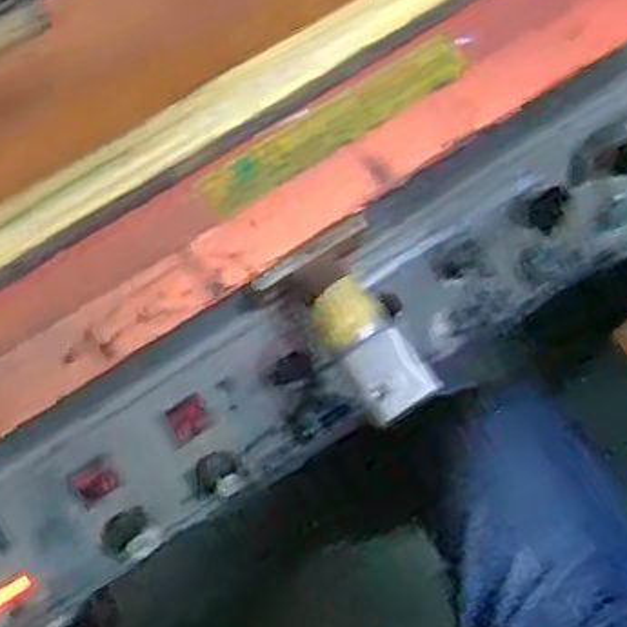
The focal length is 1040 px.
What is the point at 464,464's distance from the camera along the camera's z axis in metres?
0.700

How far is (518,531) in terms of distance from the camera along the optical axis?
690 mm

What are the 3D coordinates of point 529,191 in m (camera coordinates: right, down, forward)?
(0.125, -0.070, 0.605)

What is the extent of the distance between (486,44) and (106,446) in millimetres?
283

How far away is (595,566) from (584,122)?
289mm

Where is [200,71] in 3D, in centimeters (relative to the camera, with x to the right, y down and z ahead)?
(-5.4, -11.6, 50.1)

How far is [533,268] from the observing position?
63.7 cm

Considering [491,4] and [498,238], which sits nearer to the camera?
[491,4]

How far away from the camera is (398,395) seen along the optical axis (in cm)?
49.5

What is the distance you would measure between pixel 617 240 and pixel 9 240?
1.289 ft

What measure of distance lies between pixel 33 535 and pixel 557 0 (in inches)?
14.68

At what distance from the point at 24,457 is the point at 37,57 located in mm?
202

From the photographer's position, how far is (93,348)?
1.327 ft

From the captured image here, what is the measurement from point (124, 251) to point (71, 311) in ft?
0.102

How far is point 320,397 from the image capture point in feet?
1.966

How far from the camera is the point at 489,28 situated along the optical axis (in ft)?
1.426

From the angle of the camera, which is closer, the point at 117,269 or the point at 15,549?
the point at 117,269

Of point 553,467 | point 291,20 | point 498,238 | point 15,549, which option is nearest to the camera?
point 291,20

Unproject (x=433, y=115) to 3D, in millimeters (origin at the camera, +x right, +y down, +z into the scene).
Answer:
(49, -81, 432)

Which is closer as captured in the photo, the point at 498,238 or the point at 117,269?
the point at 117,269

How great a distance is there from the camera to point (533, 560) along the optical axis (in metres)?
0.687

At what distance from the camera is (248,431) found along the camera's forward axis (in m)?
0.595

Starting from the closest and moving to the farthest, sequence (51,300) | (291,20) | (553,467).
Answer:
(51,300) → (291,20) → (553,467)
